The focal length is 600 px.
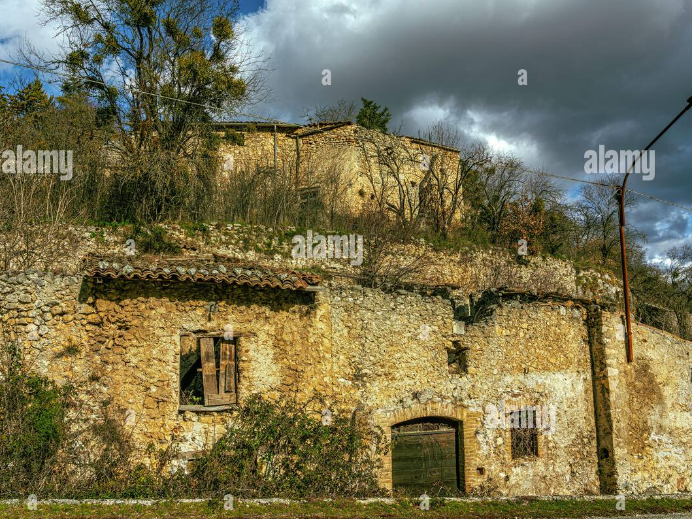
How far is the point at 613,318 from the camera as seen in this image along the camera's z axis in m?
14.5

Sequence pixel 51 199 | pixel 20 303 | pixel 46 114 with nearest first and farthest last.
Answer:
pixel 20 303 < pixel 51 199 < pixel 46 114

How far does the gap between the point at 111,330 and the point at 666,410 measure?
12998 millimetres

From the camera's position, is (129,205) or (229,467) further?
(129,205)

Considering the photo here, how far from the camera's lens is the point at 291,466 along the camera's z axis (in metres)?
10.3

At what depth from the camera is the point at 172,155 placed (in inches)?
657

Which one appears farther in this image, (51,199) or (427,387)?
(51,199)

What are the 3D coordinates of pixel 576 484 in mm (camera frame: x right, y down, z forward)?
(5190, 5070, 13489)

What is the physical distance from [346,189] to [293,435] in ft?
39.5

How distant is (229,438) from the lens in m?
10.1

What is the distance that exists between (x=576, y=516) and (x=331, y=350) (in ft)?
16.4

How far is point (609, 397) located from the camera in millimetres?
13930

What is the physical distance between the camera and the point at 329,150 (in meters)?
22.8

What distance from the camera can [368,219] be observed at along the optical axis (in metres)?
19.2

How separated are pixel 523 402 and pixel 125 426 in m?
8.33

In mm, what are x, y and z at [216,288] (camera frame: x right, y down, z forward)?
(-2323, 522, 10632)

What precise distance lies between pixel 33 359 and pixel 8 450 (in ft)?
4.64

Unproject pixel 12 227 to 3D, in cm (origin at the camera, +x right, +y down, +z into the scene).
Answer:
(-686, -67, 1208)

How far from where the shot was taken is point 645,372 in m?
14.7

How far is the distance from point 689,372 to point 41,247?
15.8 meters

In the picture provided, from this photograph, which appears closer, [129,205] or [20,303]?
[20,303]

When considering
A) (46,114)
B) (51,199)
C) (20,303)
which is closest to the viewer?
(20,303)

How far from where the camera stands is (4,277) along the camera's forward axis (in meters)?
9.33
